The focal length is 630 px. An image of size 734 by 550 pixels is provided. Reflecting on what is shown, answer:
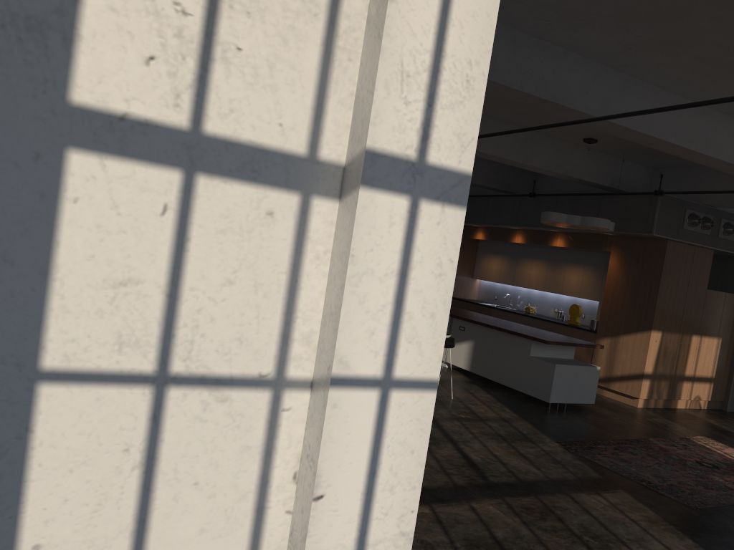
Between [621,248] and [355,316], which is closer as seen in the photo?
[355,316]

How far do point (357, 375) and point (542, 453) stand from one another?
514 centimetres

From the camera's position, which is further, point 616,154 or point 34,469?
point 616,154

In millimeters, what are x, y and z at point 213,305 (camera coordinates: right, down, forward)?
(-537, 49, 1887)

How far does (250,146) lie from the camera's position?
188 centimetres

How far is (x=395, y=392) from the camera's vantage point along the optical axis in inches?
81.9

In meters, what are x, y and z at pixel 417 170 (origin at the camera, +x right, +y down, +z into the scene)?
(0.07, -0.38, 2.02)

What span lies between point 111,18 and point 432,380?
1.43 metres

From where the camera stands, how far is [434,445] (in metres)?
6.32

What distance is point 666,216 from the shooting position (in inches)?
381

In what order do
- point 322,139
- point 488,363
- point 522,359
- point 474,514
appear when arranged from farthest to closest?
point 488,363, point 522,359, point 474,514, point 322,139

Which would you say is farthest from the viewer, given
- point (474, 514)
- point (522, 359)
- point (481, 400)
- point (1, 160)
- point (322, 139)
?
point (522, 359)

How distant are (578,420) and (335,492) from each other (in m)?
7.13

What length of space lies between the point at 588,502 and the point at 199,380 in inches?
173

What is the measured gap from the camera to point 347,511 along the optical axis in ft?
6.71

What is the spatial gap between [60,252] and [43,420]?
0.46 m

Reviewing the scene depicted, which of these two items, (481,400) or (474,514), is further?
(481,400)

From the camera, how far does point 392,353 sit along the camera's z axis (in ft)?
6.74

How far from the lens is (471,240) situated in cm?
1486

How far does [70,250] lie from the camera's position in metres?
1.69

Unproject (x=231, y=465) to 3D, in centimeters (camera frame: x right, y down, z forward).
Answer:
(-51, 55, 198)

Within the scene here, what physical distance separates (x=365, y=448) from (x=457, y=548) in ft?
7.95

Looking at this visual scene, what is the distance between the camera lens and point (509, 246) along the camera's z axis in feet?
46.0
